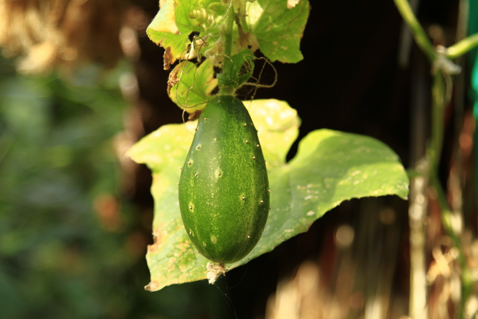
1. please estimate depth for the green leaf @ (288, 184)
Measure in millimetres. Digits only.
420
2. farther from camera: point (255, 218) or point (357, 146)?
point (357, 146)
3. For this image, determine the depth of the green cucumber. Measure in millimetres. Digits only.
322
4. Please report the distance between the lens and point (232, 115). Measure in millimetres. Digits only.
341
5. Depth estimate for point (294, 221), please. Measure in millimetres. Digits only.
387
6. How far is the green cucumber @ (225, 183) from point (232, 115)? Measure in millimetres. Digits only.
38
